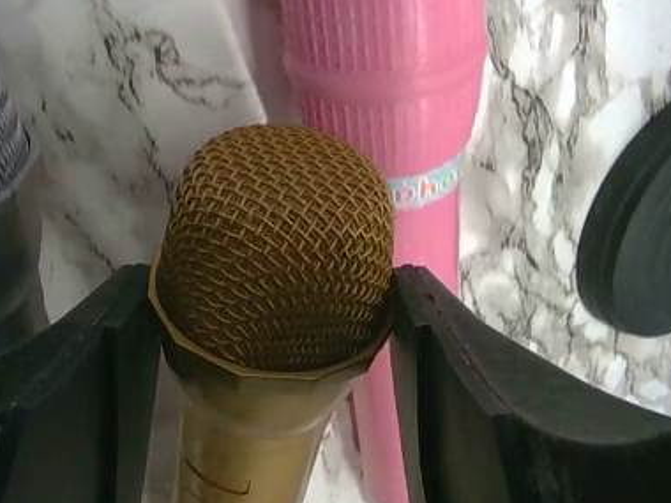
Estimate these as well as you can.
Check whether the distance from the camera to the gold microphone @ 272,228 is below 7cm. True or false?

false

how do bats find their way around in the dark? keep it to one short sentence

most bats use echolocation, making sounds and listening for the echoes.

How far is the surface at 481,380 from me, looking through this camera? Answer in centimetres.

8.4

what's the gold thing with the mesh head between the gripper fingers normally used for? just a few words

singing or speaking into

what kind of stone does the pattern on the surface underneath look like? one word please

marble

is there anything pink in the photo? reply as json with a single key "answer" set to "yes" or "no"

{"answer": "yes"}

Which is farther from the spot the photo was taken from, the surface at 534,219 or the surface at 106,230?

surface at 534,219

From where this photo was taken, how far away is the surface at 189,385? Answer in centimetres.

13.1

